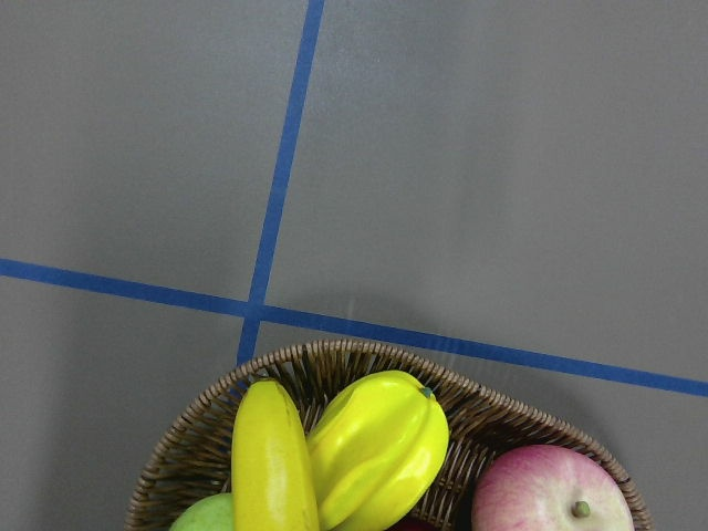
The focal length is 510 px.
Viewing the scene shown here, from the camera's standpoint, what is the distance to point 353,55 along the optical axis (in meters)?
0.335

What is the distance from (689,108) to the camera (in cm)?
36.0

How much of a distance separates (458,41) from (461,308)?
17.9 centimetres

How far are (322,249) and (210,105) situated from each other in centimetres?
11.5

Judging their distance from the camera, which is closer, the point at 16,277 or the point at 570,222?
the point at 16,277

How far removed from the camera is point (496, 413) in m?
0.298

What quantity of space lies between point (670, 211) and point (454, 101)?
0.171 m

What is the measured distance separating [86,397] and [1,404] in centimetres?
4.9

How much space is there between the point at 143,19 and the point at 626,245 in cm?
35.1

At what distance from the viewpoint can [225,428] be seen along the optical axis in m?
0.296

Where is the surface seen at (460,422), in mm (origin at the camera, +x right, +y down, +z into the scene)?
(66, 98, 315)

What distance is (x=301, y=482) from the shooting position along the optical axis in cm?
23.6

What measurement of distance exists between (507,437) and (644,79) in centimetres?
26.4

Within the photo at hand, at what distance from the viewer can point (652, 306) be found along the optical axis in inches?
13.81

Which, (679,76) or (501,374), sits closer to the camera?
(501,374)

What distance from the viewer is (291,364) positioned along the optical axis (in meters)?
0.293

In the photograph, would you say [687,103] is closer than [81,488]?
No

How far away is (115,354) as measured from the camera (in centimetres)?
31.2

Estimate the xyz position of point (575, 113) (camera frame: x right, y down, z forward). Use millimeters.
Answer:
(152, -103, 350)

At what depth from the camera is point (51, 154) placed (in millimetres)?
312

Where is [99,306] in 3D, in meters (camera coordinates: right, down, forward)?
(-0.156, 0.026, 0.312)
